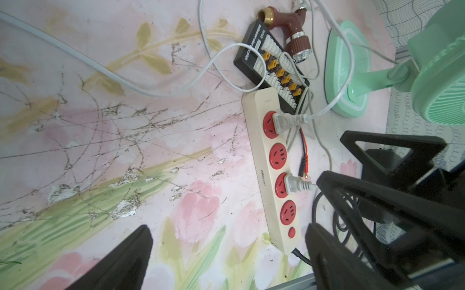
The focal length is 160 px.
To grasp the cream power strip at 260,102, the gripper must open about 5.2 cm.
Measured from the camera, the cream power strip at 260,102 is 22.1 cm away.
